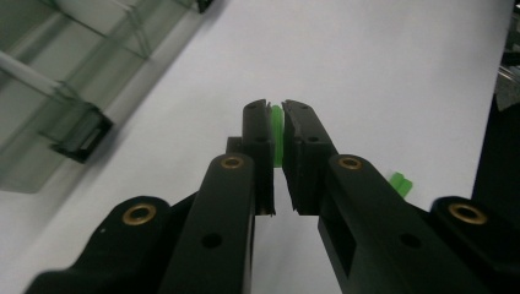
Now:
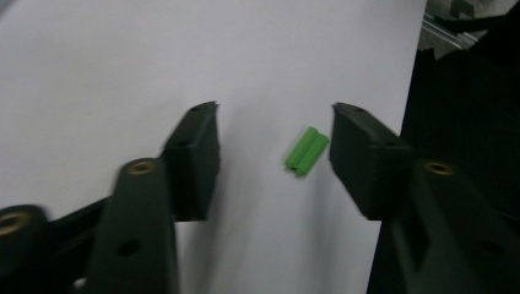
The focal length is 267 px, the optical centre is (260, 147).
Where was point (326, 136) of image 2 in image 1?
[410, 181]
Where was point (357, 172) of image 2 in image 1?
on the gripper
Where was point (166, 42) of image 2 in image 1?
[284, 91]
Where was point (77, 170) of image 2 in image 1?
hidden
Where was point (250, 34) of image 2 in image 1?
[349, 87]
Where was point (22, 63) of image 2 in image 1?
[183, 104]
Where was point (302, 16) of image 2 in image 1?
[390, 73]
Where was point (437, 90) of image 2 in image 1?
[507, 142]
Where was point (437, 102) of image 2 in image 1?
[507, 154]
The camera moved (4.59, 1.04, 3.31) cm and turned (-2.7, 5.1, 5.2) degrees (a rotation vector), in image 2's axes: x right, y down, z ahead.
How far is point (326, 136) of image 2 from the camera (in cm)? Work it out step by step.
Same point in image 1: (410, 181)
Lens distortion: small
Corrected for the turn = (410, 181) rotated by (2.7, -5.1, -5.2) degrees = (381, 155)
Parallax in x = 381 - 326 = 55 px
Pixels from centre = 381 - 260 = 121 px
Depth = (focal length * move right - pixels from centre * move ahead) / parallax = (267 * 4.59 - 121 * 3.31) / 55 = (1225.53 - 400.51) / 55 = 825.02 / 55 = 15.0 cm
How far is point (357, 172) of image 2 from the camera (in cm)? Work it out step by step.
Same point in image 1: it moves with the camera, so can't triangulate
Depth ≈ 9.3 cm
